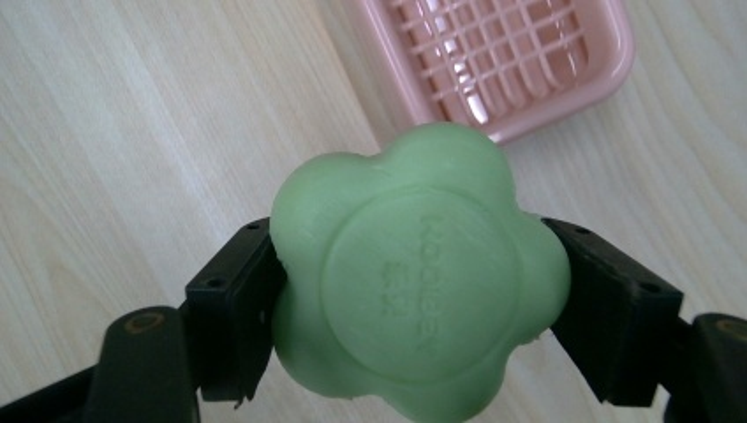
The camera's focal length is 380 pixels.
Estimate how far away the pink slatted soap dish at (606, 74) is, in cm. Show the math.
True span ≈ 8.3 cm
Edge pixels: (390, 71), (626, 71)
Span in pixels = 626 − 390 = 236 px
Distance from the camera = focal length × true span / span in pixels = 380 × 8.3 / 236 = 13.4 cm
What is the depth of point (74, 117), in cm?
16.3
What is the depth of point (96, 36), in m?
0.16
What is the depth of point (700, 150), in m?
0.17
